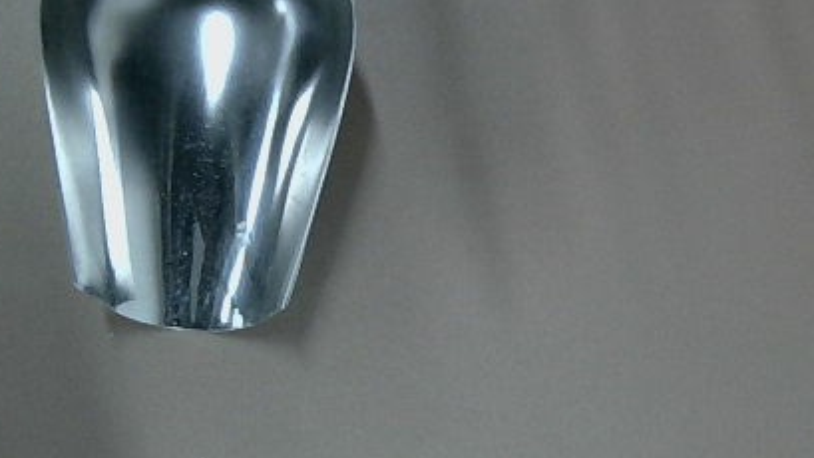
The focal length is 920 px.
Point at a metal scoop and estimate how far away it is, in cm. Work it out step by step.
Location: (196, 122)
Opposite edges: (44, 68), (351, 68)
Span in the image = 351 - 44 = 307 px
Physical span ≈ 9.3 cm
Depth = focal length * physical span / span in the image = 920 * 9.3 / 307 = 27.9 cm
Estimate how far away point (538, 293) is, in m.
0.332
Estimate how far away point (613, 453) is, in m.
0.335
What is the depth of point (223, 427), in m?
0.321
